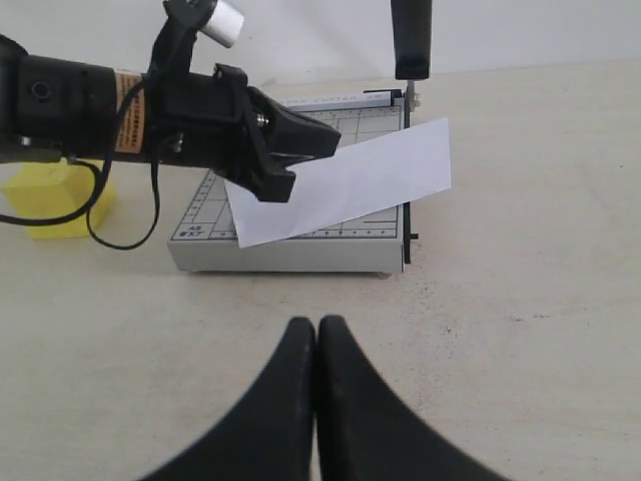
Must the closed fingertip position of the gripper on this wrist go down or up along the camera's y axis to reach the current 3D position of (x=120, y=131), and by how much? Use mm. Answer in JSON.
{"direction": "up", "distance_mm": 80}

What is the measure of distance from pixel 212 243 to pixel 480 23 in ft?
1.380

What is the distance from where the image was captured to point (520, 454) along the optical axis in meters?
0.256

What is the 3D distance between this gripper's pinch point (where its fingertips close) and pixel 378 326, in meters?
0.219

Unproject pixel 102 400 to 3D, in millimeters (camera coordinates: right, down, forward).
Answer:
(-138, 115, 318)

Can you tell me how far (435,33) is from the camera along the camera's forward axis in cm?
59.7

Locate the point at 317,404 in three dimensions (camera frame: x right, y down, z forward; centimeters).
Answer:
(0.0, 3.7, 9.9)

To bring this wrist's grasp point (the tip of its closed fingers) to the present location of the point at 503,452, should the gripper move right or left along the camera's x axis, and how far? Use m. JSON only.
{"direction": "right", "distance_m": 0.096}

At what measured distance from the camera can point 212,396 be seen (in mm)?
308

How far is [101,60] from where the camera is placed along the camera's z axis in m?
0.701

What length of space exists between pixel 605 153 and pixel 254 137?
13.15 inches

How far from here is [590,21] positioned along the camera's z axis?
0.559 m

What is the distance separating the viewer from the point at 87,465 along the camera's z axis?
28.5 cm

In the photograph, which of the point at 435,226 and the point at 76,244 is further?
the point at 76,244

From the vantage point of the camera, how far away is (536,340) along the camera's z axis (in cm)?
30.6

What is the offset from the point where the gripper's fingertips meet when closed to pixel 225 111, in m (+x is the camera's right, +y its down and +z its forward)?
(-0.053, -0.095, 0.168)

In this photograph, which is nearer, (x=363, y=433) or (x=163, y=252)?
(x=363, y=433)

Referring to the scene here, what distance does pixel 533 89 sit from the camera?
1.830ft

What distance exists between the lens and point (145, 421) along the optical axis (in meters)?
0.301

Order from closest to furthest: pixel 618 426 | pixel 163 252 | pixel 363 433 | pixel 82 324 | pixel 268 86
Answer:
pixel 363 433, pixel 618 426, pixel 82 324, pixel 163 252, pixel 268 86

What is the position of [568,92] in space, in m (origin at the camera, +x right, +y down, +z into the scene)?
(0.271, -0.138, 0.540)

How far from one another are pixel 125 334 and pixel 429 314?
0.710ft

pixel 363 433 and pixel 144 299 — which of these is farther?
pixel 144 299

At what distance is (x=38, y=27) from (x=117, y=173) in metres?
0.300

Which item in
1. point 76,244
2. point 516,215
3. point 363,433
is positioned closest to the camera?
point 363,433

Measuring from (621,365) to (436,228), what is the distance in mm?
157

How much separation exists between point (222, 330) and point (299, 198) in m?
0.117
